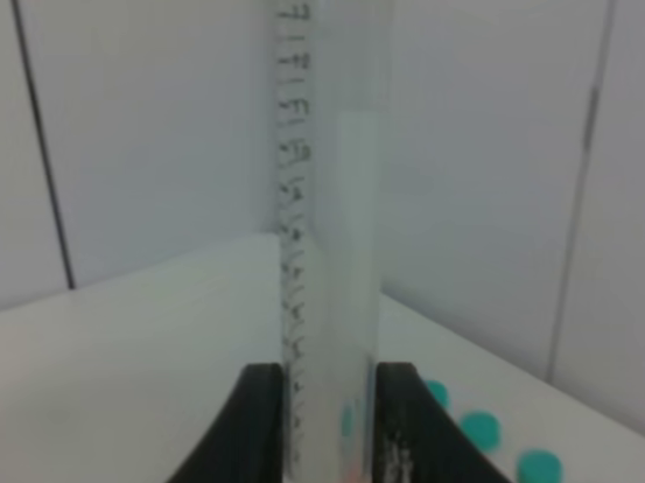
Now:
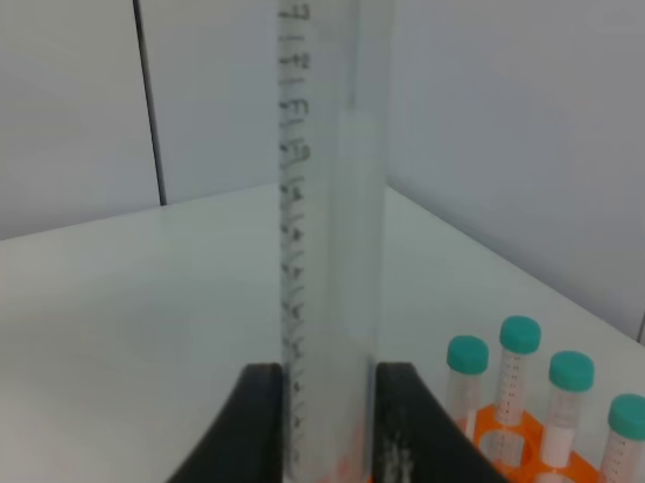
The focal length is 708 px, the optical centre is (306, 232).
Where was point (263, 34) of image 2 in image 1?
[162, 109]
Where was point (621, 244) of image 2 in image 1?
[522, 293]
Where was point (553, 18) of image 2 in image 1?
[438, 83]
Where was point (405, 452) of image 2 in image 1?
on the gripper
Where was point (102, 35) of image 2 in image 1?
out of view
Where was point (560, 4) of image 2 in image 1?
[443, 70]
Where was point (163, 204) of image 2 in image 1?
[73, 288]
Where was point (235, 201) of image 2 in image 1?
[146, 276]
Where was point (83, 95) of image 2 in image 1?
out of view
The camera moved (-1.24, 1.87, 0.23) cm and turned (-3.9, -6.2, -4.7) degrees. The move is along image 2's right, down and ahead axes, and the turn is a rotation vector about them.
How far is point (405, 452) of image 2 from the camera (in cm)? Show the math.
In image 1: it moves with the camera, so can't triangulate
Depth ≈ 9.3 cm
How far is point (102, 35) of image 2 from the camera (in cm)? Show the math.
In image 1: out of view, so can't triangulate
Depth ≈ 69.0 cm
